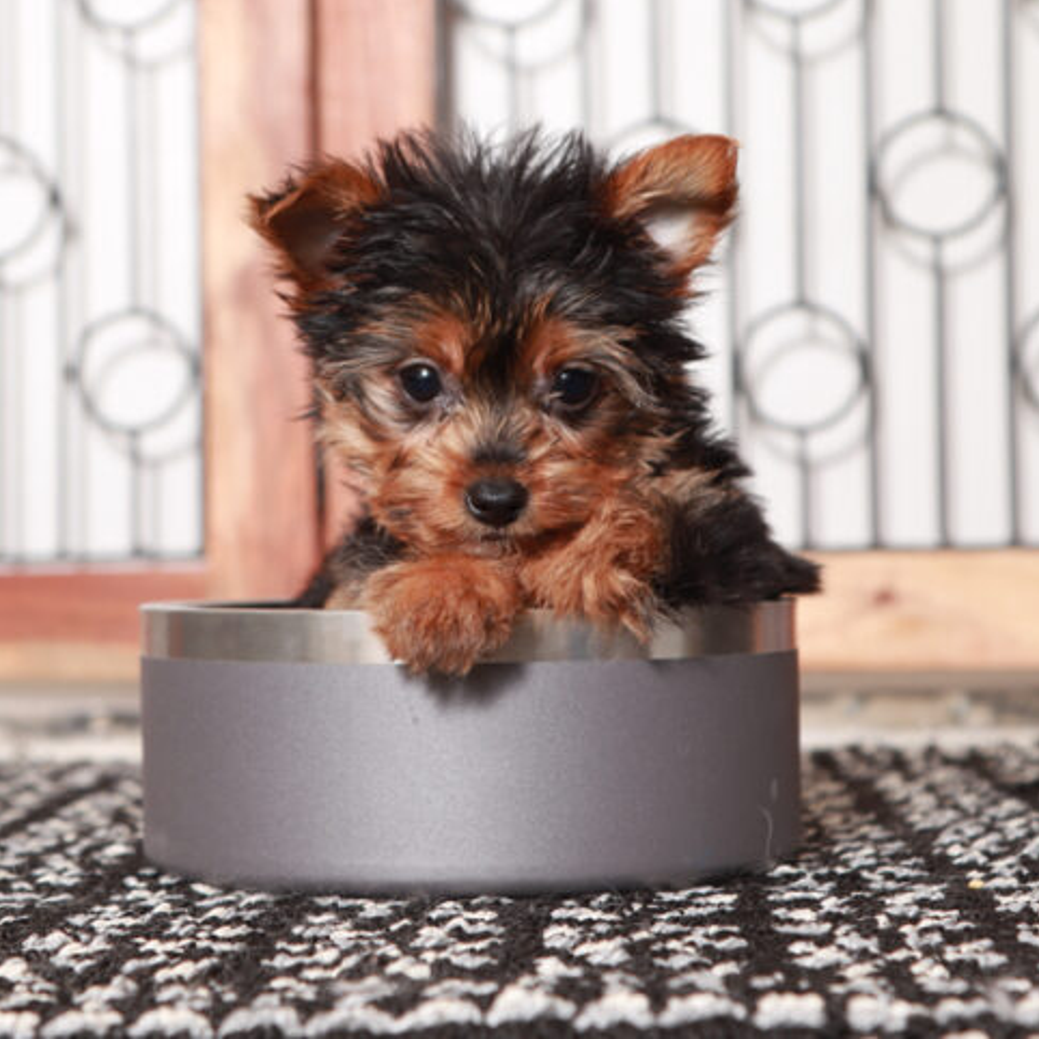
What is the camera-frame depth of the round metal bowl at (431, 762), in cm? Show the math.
Opposite edges: (141, 750), (798, 746)
Physical size parallel to the image plane ~ 17.2 cm
Apparent size = sqrt((798 - 141)**2 + (750 - 746)**2) = 657 px
Focal length ~ 2350 px
Distance from the camera = focal length * physical size / apparent size = 2350 * 17.2 / 657 = 61.5 cm
